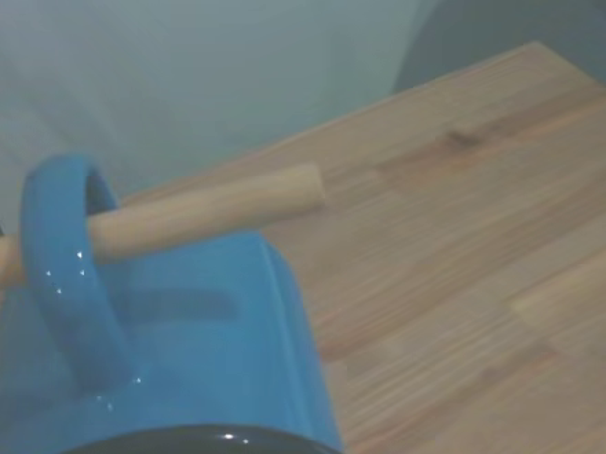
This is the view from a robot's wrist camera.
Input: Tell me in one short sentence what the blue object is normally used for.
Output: It is normally used for drinking beverages such as coffee or tea.
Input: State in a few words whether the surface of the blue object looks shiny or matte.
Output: shiny and glossy
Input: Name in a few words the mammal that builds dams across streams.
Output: the beaver
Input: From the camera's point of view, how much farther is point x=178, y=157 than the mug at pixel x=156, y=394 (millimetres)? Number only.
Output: 748
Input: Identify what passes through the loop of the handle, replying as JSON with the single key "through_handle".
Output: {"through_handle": "round wooden rod"}
